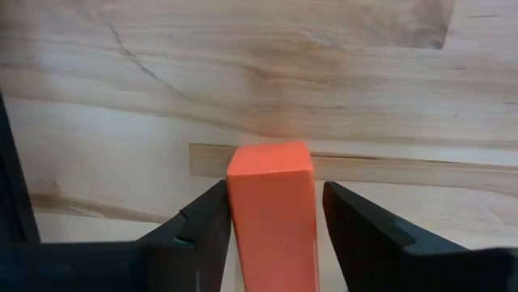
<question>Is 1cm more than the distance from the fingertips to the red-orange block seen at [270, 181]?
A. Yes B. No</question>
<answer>B. No</answer>
